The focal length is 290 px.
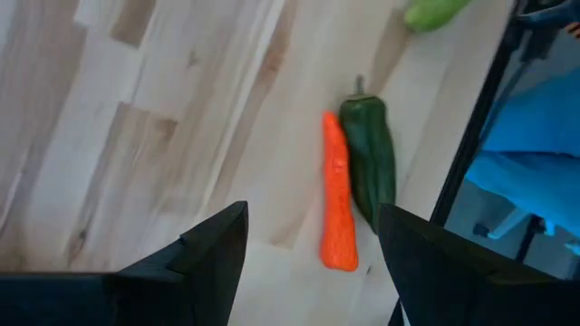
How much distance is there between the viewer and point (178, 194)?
0.24 meters

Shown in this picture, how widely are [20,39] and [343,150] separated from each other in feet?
0.81

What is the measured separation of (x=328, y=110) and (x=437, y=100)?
121 mm

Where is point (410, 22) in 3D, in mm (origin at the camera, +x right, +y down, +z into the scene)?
(102, -125, 252)

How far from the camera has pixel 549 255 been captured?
1438mm

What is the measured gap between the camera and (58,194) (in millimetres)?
214

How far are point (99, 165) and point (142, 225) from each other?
5.6 centimetres

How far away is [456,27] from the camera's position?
293 millimetres

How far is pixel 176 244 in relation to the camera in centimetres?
7.0

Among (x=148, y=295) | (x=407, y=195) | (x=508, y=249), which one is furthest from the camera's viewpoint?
(x=508, y=249)

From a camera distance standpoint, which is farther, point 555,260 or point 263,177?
point 555,260

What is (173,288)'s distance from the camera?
0.165 feet

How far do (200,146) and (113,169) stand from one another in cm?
6.7

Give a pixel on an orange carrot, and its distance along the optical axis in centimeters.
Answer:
(337,196), 25.9 centimeters

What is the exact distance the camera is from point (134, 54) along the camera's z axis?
0.22 meters

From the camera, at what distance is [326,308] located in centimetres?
29.9

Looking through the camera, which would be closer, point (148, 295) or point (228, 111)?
point (148, 295)

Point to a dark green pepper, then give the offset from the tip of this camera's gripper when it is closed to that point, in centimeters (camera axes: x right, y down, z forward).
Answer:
[371,163], offset (5.8, -2.1, 14.5)

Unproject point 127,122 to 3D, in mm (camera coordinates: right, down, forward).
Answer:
(-124, -33, 221)
